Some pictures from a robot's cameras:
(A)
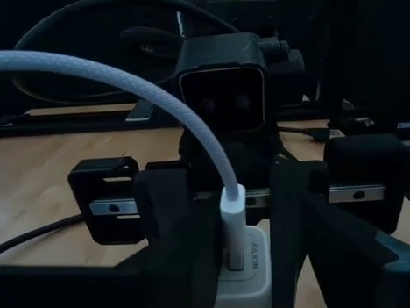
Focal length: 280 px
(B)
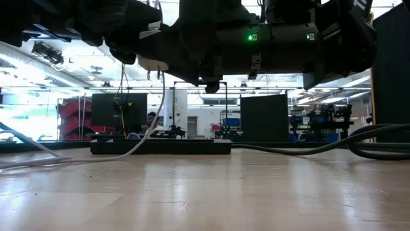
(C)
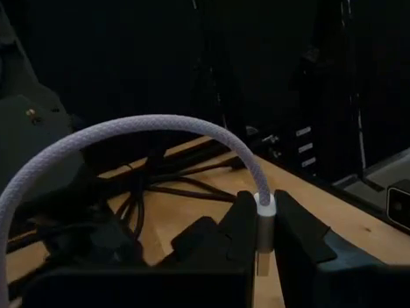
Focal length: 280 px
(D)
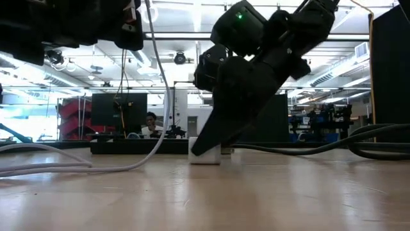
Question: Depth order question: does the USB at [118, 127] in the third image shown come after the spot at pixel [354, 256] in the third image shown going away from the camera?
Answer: yes

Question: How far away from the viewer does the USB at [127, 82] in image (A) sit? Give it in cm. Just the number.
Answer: 6.8

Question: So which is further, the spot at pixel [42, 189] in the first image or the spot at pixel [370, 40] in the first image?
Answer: spot at pixel [370, 40] in the first image

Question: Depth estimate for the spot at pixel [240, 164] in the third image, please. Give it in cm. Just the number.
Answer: 57.9

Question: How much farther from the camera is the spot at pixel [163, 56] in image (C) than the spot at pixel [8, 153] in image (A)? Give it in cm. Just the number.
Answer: 44.3

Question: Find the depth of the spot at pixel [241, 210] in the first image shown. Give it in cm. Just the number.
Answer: 8.4

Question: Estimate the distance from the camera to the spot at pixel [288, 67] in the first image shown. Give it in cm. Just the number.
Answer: 14.8

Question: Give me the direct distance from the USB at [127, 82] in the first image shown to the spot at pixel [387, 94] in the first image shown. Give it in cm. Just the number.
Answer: 66.6

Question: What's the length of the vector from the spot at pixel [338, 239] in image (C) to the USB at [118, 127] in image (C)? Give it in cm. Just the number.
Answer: 6.3

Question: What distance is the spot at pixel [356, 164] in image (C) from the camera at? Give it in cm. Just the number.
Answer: 192.2

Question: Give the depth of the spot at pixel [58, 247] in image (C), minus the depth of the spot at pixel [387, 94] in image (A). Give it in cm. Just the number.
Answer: -35.4

